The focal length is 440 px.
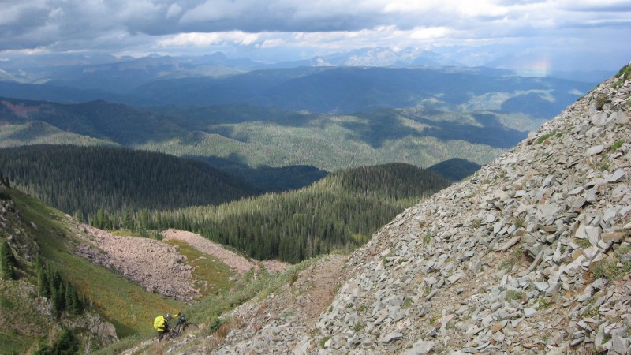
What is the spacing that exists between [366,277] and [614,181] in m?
14.4

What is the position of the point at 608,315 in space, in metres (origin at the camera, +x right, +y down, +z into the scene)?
(9.35, 4.39, 14.11)

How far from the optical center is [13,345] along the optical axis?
46875 mm

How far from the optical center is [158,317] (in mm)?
33344

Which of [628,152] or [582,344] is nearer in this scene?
[582,344]

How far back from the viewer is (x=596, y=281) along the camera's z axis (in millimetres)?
15414

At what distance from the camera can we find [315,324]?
26.4 metres

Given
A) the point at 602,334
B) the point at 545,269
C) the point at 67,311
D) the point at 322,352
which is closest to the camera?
the point at 602,334

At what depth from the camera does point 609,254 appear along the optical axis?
1605 centimetres

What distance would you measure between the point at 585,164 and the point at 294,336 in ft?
59.7

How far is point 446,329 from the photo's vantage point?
1869 cm

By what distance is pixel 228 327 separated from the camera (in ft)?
101

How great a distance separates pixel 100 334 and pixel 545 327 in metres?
55.4

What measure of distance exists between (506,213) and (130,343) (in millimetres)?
33907

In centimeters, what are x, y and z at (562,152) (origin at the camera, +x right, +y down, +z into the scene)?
(1395, -140, 2495)

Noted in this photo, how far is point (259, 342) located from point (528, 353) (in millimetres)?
15714

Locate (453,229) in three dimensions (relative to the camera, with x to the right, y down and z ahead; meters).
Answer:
(8.10, 3.02, 25.88)

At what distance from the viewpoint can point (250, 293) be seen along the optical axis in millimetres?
41875

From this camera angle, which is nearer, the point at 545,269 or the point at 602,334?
the point at 602,334

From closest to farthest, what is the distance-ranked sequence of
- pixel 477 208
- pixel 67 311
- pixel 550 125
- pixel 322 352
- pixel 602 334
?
pixel 602 334 → pixel 322 352 → pixel 477 208 → pixel 550 125 → pixel 67 311

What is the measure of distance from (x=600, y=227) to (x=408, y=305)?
9178 mm

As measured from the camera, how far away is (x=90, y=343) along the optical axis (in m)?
53.4

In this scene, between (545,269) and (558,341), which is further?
(545,269)
